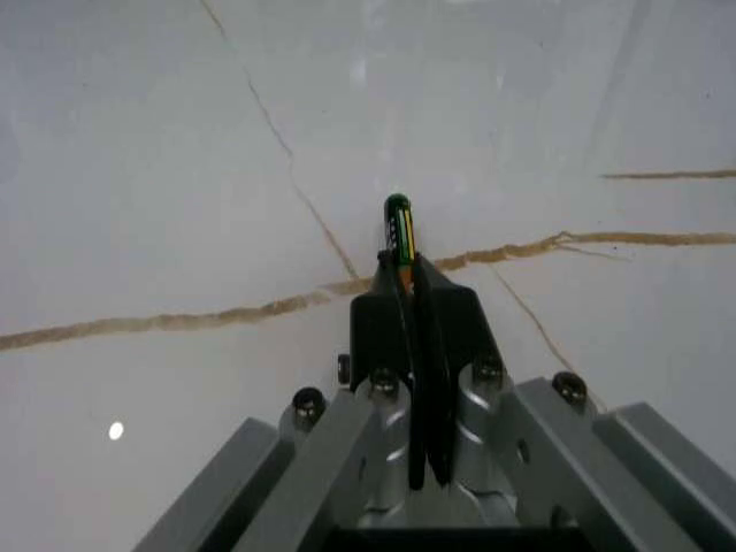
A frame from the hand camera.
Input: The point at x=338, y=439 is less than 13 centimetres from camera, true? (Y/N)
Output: Y
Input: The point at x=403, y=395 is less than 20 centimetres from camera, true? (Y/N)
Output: Y
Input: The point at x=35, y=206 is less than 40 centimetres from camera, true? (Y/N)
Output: Y
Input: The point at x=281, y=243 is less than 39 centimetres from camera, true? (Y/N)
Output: Y
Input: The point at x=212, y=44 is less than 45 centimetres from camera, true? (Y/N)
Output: Y
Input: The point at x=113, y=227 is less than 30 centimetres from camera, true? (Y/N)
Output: Y
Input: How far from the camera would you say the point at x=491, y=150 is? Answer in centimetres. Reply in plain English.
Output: About 18.7 centimetres from the camera.
